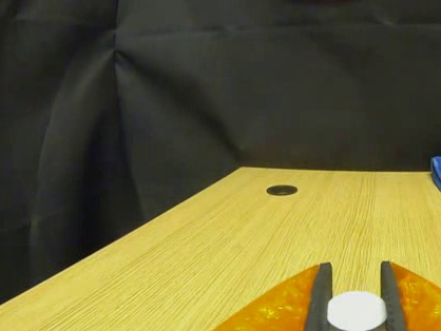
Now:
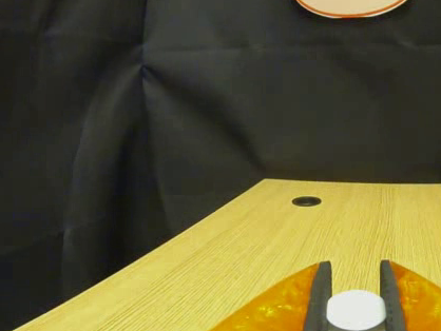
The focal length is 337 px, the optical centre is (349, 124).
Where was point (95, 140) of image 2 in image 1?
[64, 128]
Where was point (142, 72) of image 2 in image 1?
[115, 57]
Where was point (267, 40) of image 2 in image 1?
[242, 22]
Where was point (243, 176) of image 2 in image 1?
[217, 164]
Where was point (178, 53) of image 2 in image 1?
[151, 37]
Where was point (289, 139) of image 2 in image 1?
[266, 125]
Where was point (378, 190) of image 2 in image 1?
[359, 178]
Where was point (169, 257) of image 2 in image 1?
[129, 249]
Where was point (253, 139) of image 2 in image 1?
[229, 125]
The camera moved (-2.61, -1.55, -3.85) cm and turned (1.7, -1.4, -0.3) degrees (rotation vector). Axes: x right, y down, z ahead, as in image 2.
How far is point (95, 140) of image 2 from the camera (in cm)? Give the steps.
In image 1: (64, 128)
Lens distortion: too large to triangulate
Depth by eye ≈ 47.7 cm
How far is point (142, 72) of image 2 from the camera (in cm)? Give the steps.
In image 1: (115, 57)
Lens distortion: too large to triangulate
Depth by eye ≈ 61.4 cm
